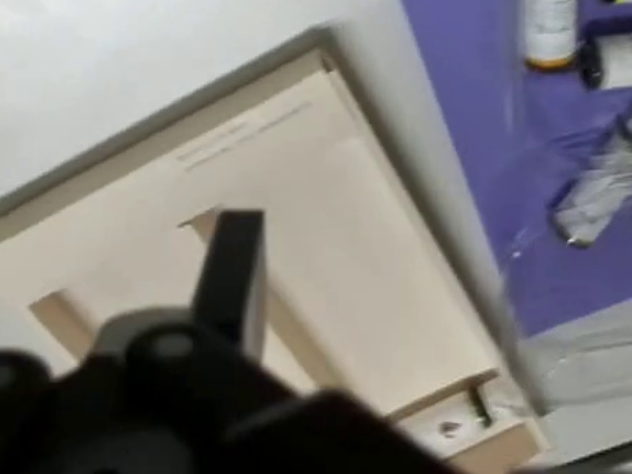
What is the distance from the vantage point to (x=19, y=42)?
0.43 metres

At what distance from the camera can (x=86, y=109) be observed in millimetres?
455

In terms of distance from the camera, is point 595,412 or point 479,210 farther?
point 595,412

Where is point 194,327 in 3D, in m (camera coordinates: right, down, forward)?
(-0.014, 0.010, 0.120)

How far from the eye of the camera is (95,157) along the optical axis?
18.51 inches

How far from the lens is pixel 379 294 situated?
1.773 feet

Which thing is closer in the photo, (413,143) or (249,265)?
(249,265)

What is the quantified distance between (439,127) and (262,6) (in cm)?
10.9

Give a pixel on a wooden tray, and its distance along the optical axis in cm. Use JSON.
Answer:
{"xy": [366, 230], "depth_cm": 51.3}

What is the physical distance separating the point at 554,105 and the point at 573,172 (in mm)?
43

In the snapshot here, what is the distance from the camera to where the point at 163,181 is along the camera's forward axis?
45.1 cm

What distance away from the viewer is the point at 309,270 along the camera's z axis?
0.53 m

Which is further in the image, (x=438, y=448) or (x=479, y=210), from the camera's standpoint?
(x=438, y=448)

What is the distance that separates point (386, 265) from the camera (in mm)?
529

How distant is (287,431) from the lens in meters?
0.10

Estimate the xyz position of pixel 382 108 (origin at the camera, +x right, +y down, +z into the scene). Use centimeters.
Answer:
(3.2, -6.2, 47.6)

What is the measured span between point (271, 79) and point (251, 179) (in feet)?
0.15

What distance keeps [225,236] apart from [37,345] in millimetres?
413
